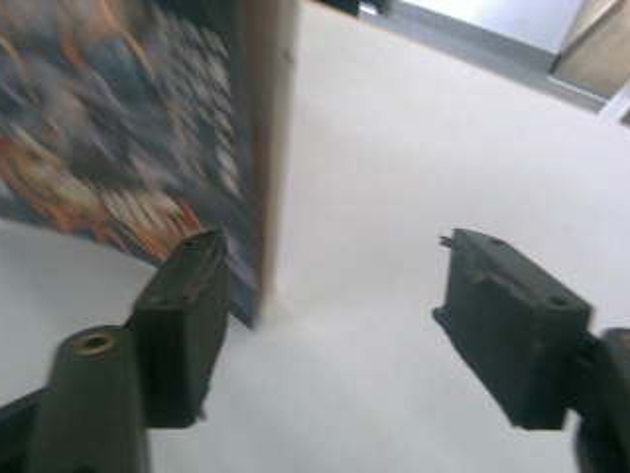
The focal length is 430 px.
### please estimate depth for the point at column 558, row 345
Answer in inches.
2.7 in.

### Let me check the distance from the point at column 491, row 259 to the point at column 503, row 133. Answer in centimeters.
28.7 cm.

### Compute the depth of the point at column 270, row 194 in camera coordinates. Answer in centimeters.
16.1 cm.

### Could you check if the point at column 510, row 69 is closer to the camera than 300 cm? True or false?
True.

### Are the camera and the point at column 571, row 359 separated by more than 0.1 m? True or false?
False.

